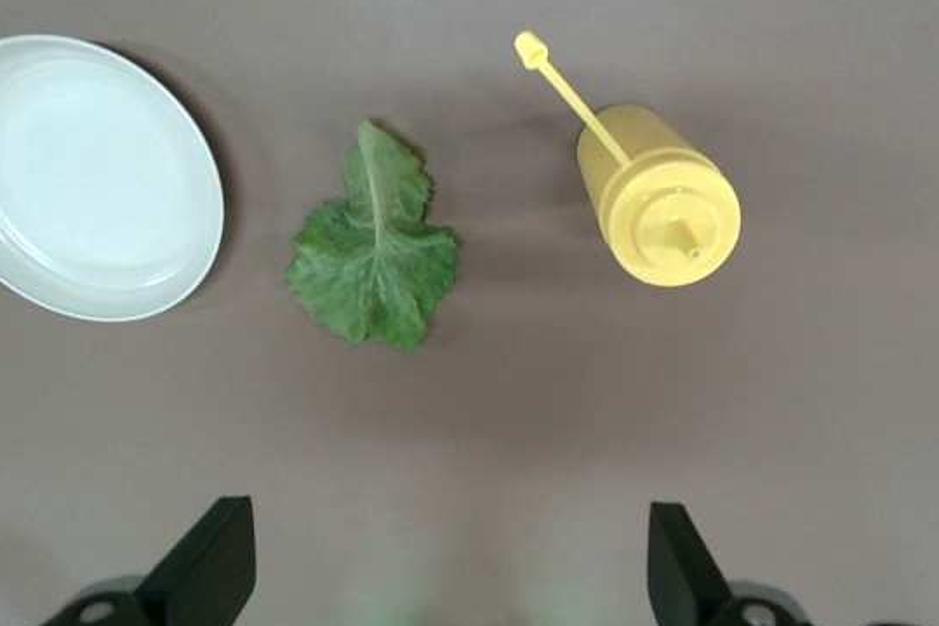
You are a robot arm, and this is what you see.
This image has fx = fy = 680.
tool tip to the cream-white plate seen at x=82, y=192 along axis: 32.4cm
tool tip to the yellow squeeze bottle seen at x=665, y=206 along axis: 14.5cm
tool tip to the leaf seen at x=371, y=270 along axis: 32.1cm
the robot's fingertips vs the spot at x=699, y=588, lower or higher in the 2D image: higher
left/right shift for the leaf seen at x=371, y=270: left: 7.9cm
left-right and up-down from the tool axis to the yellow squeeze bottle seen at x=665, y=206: right: 8.5cm and up: 7.4cm
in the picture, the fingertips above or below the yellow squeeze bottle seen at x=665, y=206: below
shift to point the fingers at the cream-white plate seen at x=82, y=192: left: 28.4cm and up: 8.1cm
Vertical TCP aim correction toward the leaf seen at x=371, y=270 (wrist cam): up
